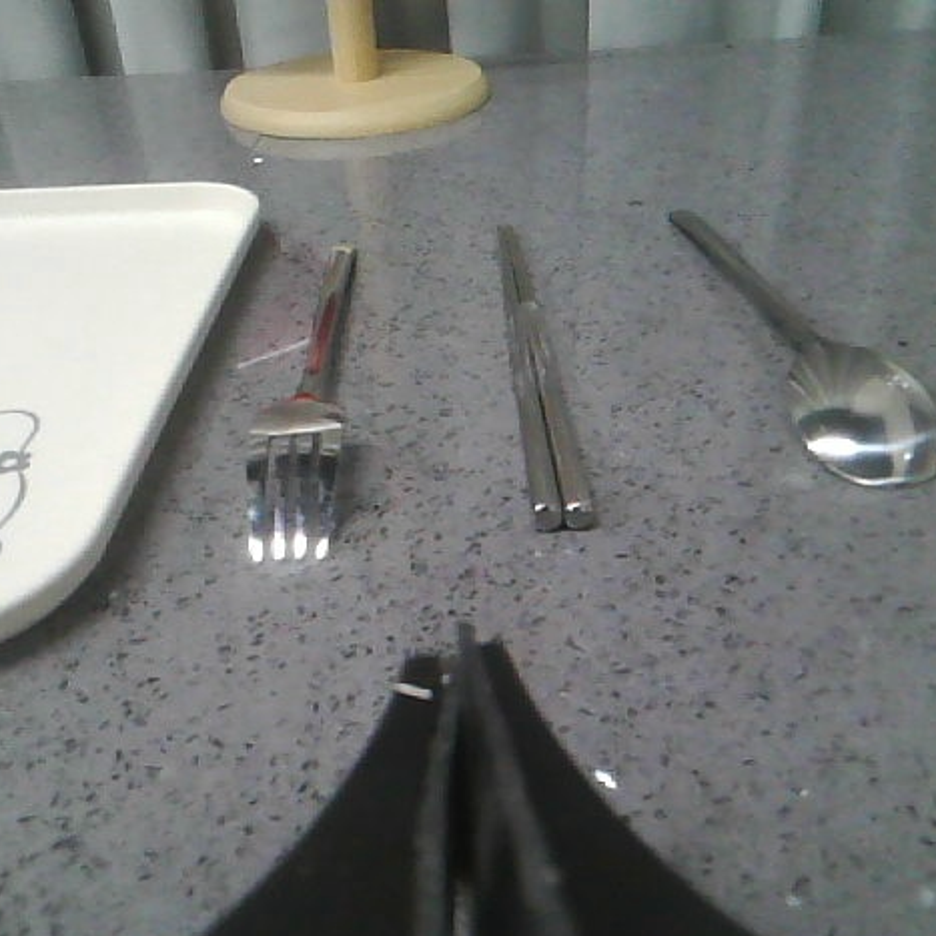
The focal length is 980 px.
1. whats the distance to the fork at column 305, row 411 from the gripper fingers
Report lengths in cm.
14.4
